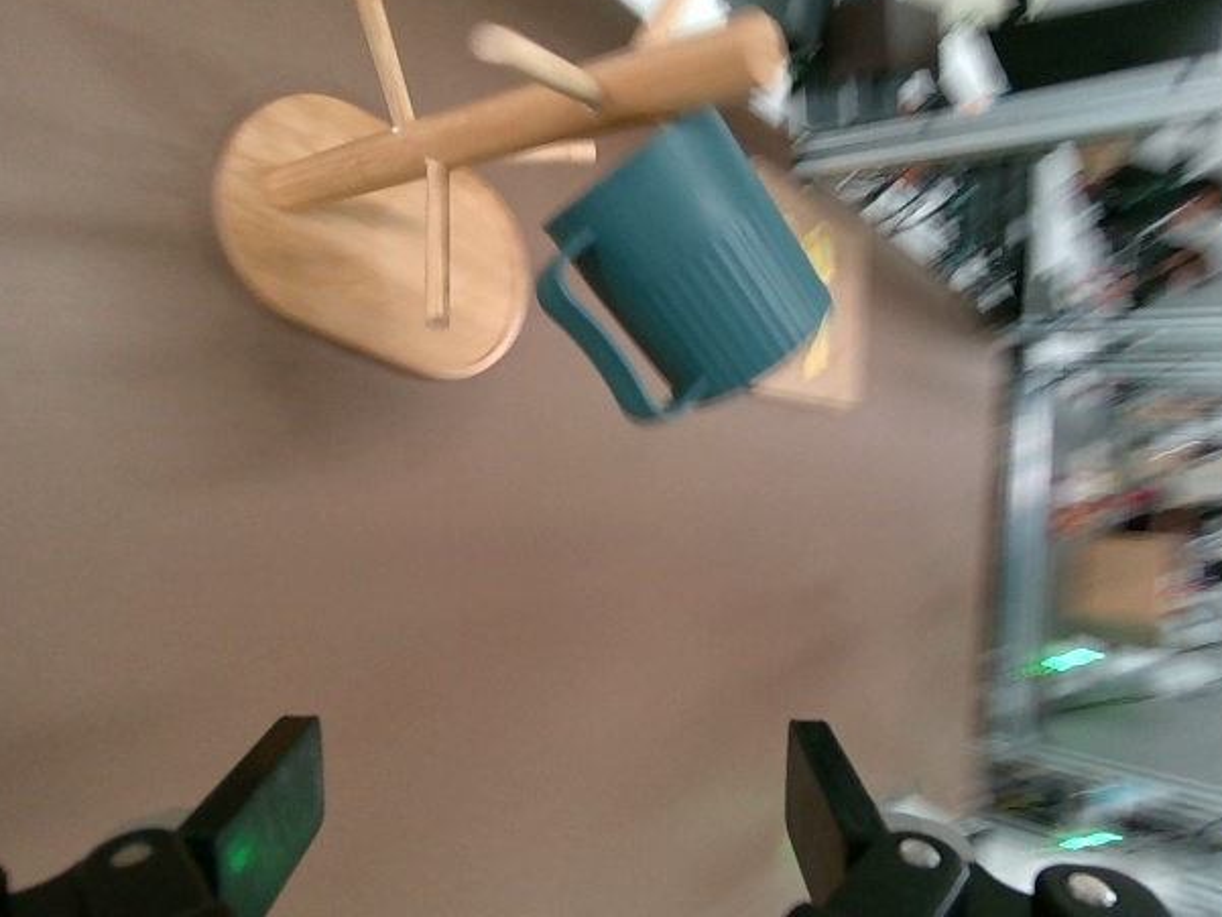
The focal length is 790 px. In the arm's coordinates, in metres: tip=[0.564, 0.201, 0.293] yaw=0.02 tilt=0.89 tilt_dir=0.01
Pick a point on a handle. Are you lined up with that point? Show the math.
Handle: pixel (558, 301)
Spot straight below the gripper: (70, 547)
Offset right in the picture ≈ 0.101 m
Offset up in the picture ≈ 0.100 m
Picture right, in the arm's axes = (cos(yaw), sin(yaw)) = (cos(0.02), sin(0.02)) = (1.000, 0.020)
Picture up, in the arm's axes = (-sin(yaw), cos(yaw)) = (-0.020, 1.000)
Move = offset right · picture right + offset up · picture up = 0.101 · (1.000, 0.020) + 0.100 · (-0.020, 1.000) = (0.099, 0.102) m
New position = tip + move = (0.564, 0.201) + (0.099, 0.102) = (0.663, 0.303) m
Distance to move = √(0.099² + 0.102²) = 0.142 m
Lined up (within 0.02 m)? 0.142 ≥ 0.02, so no
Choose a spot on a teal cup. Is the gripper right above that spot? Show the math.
Teal cup: pixel (680, 240)
Spot straight below the gripper: (70, 547)
Offset right in the picture ≈ 0.123 m
Offset up in the picture ≈ 0.120 m
Picture right, in the arm's axes = (cos(yaw), sin(yaw)) = (cos(0.02), sin(0.02)) = (1.000, 0.020)
Picture up, in the arm's axes = (-sin(yaw), cos(yaw)) = (-0.020, 1.000)
Move = offset right · picture right + offset up · picture up = 0.123 · (1.000, 0.020) + 0.120 · (-0.020, 1.000) = (0.121, 0.122) m
New position = tip + move = (0.564, 0.201) + (0.121, 0.122) = (0.685, 0.323) m
Distance to move = √(0.121² + 0.122²) = 0.172 m
Lined up (within 0.02 m)? 0.172 ≥ 0.02, so no
